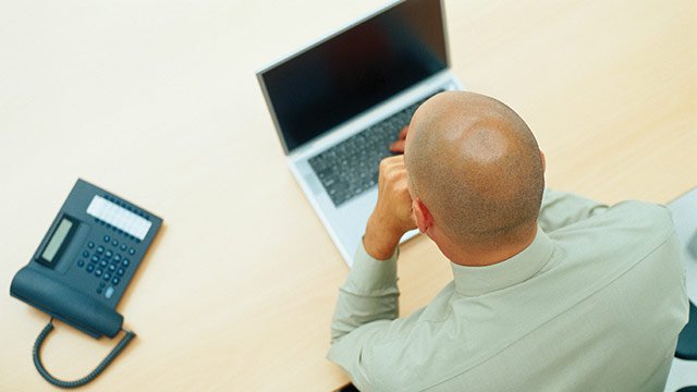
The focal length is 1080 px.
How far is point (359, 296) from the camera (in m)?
1.475
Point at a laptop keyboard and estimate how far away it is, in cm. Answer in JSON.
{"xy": [359, 157], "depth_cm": 165.3}
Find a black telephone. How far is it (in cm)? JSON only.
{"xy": [86, 267], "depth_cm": 157.8}
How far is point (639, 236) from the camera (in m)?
1.344
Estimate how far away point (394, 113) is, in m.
1.681
